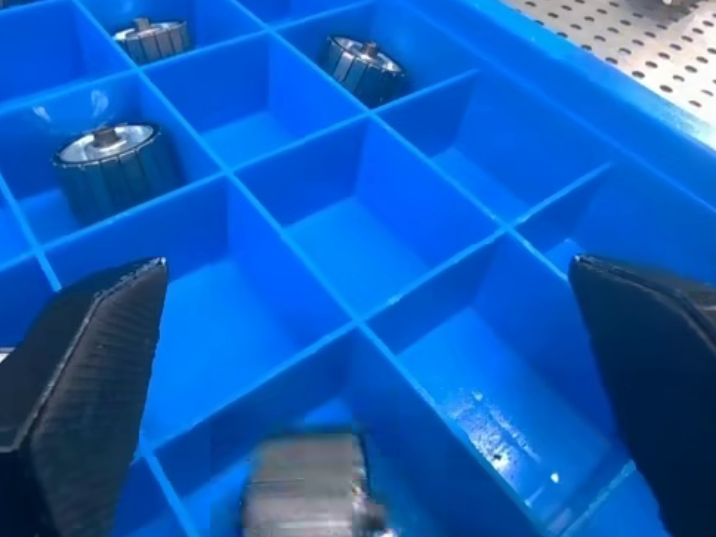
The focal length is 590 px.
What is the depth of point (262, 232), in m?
0.163
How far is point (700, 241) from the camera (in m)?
0.167
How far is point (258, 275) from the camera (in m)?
0.174
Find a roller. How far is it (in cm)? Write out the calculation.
Position in the image: (306, 518)
Endpoints: (241, 501), (377, 501)
Span in pixels = 377 − 241 = 136 px
True span ≈ 2.8 cm
Depth = focal length × true span ÷ span in pixels = 590 × 2.8 ÷ 136 = 12.1 cm
